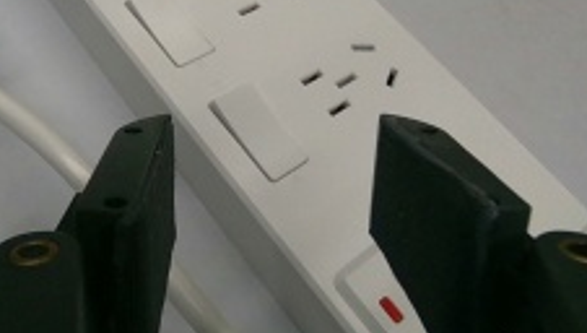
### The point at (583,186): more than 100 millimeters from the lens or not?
Yes.

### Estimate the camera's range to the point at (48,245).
6.9 centimeters.

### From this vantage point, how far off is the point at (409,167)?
9.8 centimeters.

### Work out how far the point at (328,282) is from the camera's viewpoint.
14.2 centimeters.

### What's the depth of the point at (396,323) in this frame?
14.0 centimeters.

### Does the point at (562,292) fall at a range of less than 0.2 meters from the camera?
Yes.

